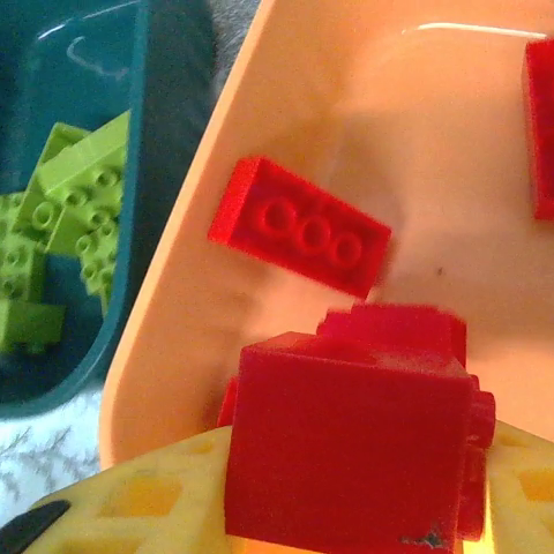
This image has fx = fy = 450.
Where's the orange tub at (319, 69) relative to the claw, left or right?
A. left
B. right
A
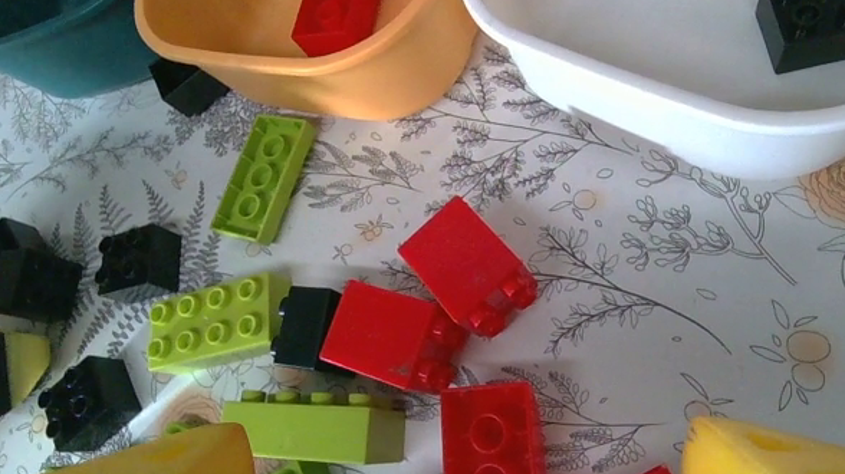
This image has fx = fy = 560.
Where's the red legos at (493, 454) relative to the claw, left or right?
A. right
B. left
A
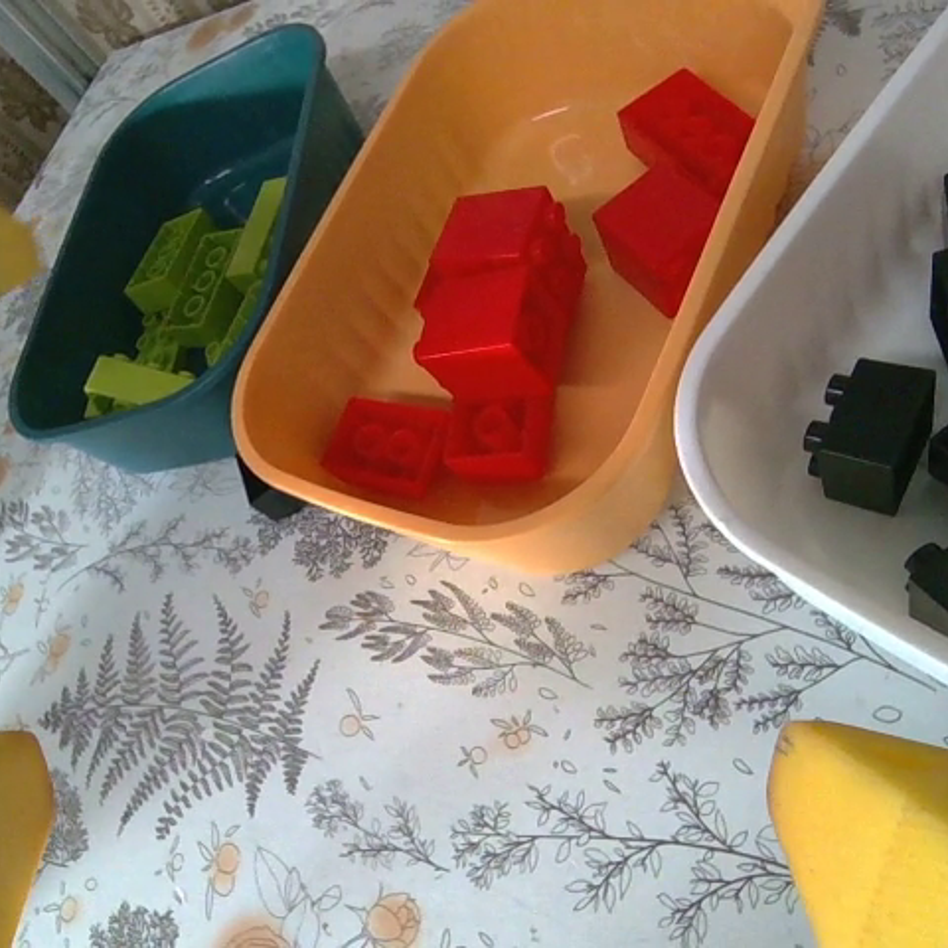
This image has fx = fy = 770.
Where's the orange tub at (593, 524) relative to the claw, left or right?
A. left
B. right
B
